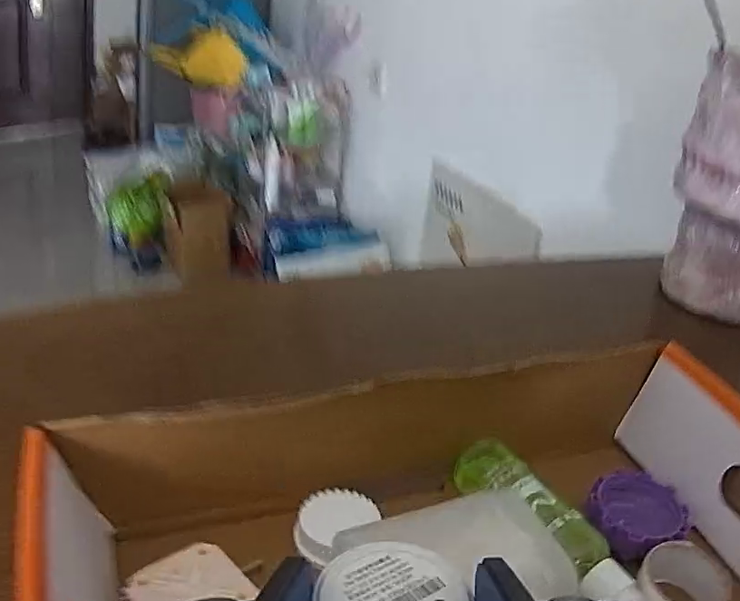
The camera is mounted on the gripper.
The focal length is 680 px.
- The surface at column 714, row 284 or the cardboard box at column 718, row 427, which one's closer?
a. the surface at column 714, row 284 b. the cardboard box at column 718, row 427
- b. the cardboard box at column 718, row 427
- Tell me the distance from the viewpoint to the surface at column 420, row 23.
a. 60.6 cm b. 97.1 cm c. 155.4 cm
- c. 155.4 cm
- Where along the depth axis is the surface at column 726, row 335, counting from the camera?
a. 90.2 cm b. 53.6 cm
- b. 53.6 cm
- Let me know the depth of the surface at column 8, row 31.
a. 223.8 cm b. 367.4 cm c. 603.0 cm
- b. 367.4 cm
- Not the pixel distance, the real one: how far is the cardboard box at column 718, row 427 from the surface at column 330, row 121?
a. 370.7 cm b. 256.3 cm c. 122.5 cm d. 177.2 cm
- d. 177.2 cm
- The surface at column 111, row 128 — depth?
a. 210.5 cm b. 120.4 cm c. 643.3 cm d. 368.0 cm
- d. 368.0 cm
